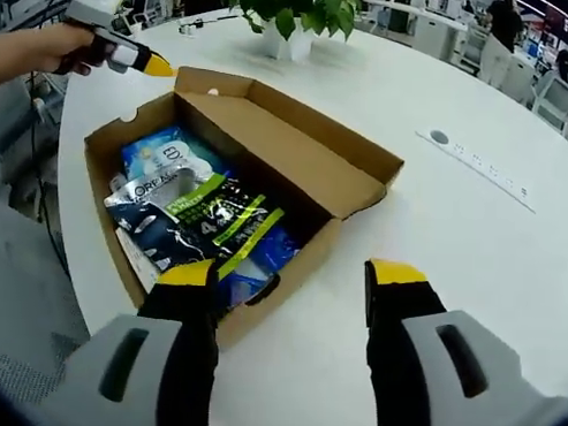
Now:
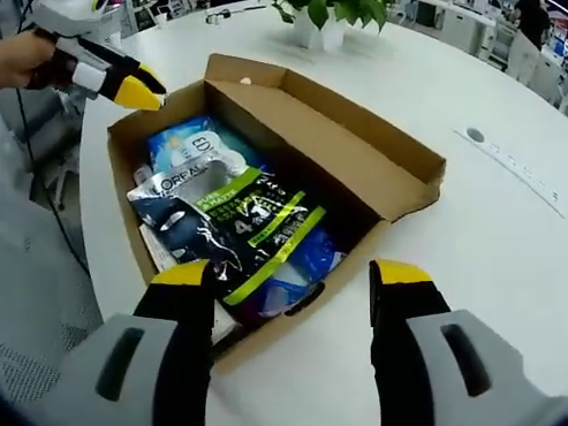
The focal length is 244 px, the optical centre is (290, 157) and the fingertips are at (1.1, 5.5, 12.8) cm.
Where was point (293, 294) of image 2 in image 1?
[254, 287]
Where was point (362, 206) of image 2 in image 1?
[315, 206]
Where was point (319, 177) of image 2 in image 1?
[277, 182]
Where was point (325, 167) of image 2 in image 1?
[282, 172]
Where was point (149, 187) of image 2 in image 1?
[123, 193]
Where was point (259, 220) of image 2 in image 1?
[223, 221]
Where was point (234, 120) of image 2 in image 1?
[202, 130]
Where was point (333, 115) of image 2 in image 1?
[296, 123]
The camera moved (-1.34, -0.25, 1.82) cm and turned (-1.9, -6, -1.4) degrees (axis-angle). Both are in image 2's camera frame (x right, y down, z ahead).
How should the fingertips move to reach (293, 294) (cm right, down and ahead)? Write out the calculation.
In image 1: (254, 287)
Lens distortion: significant, but it mostly cancels in the depth
With the camera's turn undone = (254, 287) rotated by (1.9, 6, 1.4) degrees = (277, 275)
Disparity in y = 275 - 294 = -19 px
Pixels from centre = 275 - 157 = 118 px
Depth = (focal length · move down - pixels from centre · move ahead) / disparity = (244 · (-0.25) - 118 · 1.82) / (-19) = (-61 - 214.76) / (-19) = -275.76 / (-19) = 14.5 cm
Right of the camera ≈ 0.2 cm
Down from the camera ≈ 9.2 cm
Offset = (right, down, depth) - fingertips = (0.2, 9.2, 14.5) - (1.1, 5.5, 12.8) = (-0.9, 3.7, 1.7) cm
Between the fingers? no
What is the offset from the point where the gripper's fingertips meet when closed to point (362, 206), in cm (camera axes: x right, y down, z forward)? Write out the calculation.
In image 1: (315, 206)
Lens distortion: too large to triangulate
Depth by eye ≈ 16.5 cm
Right of the camera ≈ 5.1 cm
Down from the camera ≈ 3.5 cm
Offset = (right, down, depth) - fingertips = (5.1, 3.5, 16.5) - (1.1, 5.5, 12.8) = (4.0, -2.0, 3.7) cm
Between the fingers? no
